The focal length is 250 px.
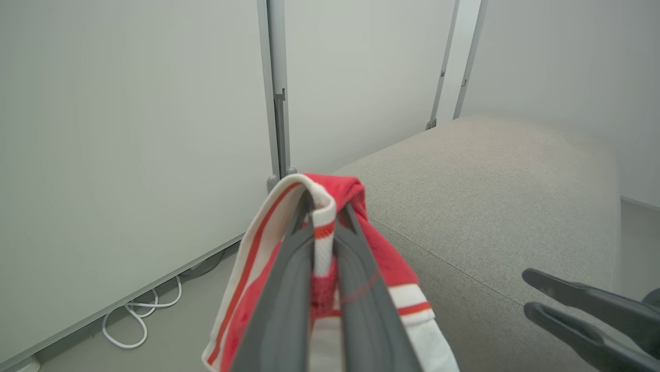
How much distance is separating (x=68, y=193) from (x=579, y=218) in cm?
94.2

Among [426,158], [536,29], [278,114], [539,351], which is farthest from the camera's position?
[536,29]

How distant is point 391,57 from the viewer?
1.014m

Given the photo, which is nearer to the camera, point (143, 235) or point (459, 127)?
point (143, 235)

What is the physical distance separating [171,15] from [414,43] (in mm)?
963

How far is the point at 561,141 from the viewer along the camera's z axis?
0.747m

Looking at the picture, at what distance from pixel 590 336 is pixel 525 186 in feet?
1.610

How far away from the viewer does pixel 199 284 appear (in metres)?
0.724

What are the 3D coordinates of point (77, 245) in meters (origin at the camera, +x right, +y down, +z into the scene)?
(-0.521, 0.134, 0.490)

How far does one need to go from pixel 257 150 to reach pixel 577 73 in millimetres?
1294

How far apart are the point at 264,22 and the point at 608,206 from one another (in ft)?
2.825

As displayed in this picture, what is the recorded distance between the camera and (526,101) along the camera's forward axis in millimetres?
1145

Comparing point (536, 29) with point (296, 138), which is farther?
point (536, 29)

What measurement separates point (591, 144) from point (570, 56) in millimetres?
447

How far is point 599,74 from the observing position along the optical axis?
92.0cm

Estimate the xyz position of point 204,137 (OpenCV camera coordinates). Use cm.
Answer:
(-30.7, -10.4, 60.7)

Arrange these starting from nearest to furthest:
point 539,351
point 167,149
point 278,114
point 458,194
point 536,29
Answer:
1. point 539,351
2. point 458,194
3. point 167,149
4. point 278,114
5. point 536,29

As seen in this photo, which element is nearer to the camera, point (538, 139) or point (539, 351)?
point (539, 351)

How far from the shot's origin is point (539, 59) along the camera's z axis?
3.470 feet

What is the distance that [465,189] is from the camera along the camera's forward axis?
19.42 inches

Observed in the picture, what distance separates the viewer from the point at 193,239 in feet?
2.235

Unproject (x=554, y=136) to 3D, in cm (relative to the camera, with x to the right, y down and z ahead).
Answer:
(72.2, -14.0, 78.5)

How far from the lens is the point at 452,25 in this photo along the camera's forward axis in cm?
127.4
